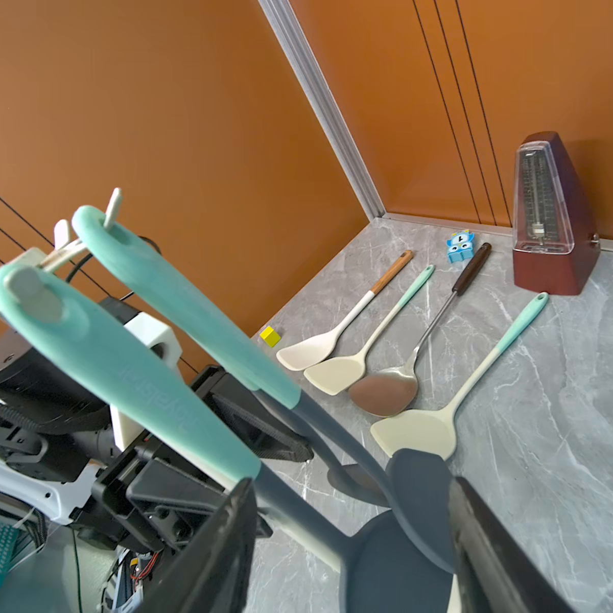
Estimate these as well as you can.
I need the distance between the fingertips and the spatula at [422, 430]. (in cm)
36.5
